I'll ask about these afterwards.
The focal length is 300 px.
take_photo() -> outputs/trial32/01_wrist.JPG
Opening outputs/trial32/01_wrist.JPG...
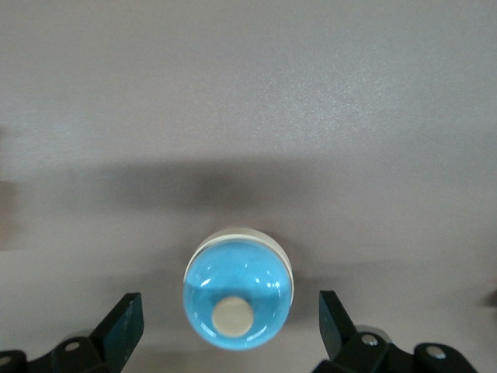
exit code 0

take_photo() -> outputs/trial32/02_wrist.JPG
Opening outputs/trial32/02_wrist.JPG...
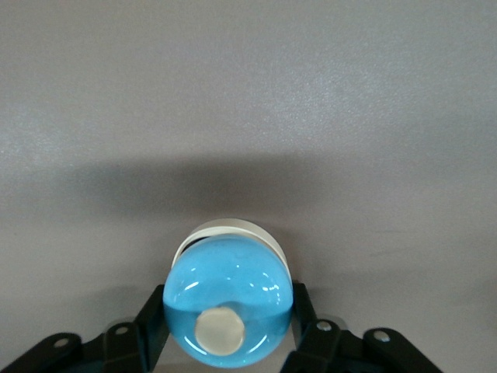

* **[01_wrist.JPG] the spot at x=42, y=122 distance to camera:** 173 millimetres
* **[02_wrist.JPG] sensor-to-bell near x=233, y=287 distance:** 116 millimetres
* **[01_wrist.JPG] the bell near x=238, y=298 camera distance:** 139 millimetres
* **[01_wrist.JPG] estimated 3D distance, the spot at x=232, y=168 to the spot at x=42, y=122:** 114 millimetres
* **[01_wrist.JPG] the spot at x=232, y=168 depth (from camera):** 171 millimetres
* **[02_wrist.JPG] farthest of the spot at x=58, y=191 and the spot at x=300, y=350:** The spot at x=58, y=191
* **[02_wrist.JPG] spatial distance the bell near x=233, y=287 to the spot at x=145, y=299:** 69 millimetres
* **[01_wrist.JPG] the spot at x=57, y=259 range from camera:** 184 millimetres
